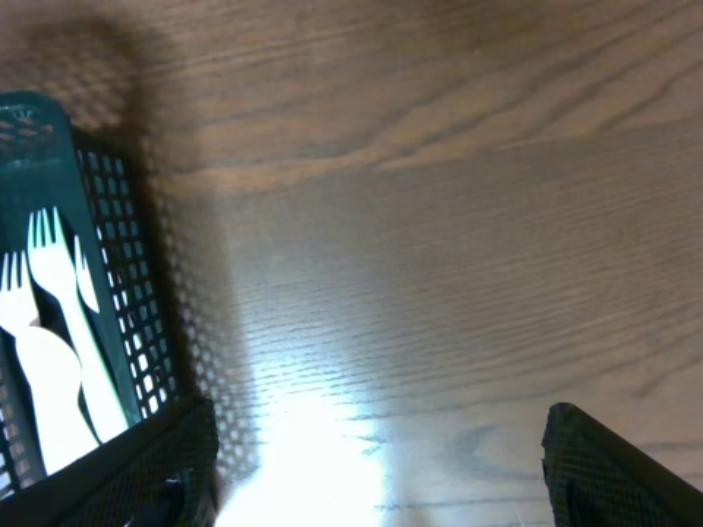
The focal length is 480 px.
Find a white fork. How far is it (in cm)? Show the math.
Position in the image: (50, 366)
Edge pixels: (20, 366), (69, 350)
Size in pixels = sqrt((69 - 20)^2 + (366 - 350)^2) = 52 px
Actual size: about 3.2 cm
Distance from the camera = focal length * actual size / size in pixels = 480 * 3.2 / 52 = 29.5 cm
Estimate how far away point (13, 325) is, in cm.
29.3
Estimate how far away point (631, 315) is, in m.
0.312
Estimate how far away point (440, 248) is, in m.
0.306
